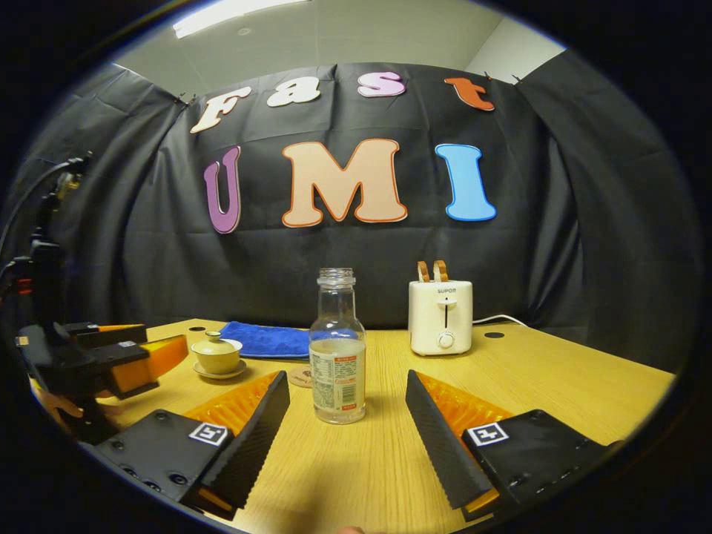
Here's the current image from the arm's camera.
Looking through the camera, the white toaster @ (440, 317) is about 42.7 cm away.
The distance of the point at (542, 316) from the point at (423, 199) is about 59.4 cm.
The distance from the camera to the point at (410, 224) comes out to 65.6 cm.
